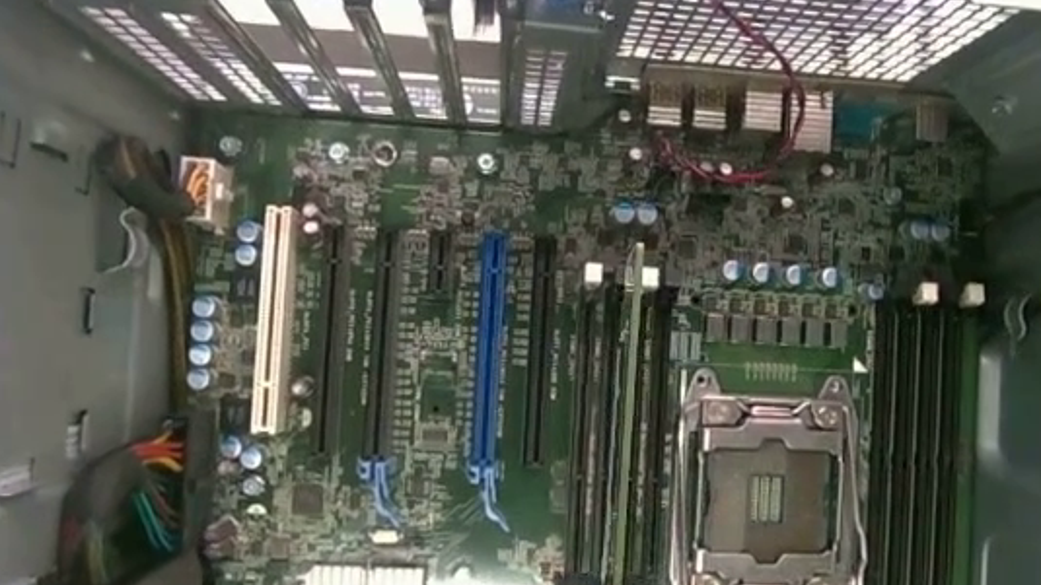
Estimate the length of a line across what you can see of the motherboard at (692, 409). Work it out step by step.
Physical span ~ 30.8 cm
Edges: (220, 425), (972, 400)
Apparent span = sqrt((972 - 220)**2 + (425 - 400)**2) = 752 px
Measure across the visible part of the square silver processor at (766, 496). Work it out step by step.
Physical span ~ 7.9 cm
Edges: (674, 496), (859, 496)
Apparent span = 859 - 674 = 185 px
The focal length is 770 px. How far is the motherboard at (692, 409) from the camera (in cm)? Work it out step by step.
Depth = focal length * physical span / apparent span = 770 * 30.8 / 752 = 31.5 cm
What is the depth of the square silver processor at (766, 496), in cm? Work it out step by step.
Depth = focal length * physical span / apparent span = 770 * 7.9 / 185 = 32.9 cm
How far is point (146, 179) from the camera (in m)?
0.240
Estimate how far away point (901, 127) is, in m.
0.315
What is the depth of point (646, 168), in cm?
31.6
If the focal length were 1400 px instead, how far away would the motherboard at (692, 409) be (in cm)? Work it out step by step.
Depth = focal length * physical span / apparent span = 1400 * 30.8 / 752 = 57.3 cm
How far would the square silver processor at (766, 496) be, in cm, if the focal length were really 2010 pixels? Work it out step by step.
Depth = focal length * physical span / apparent span = 2010 * 7.9 / 185 = 85.8 cm
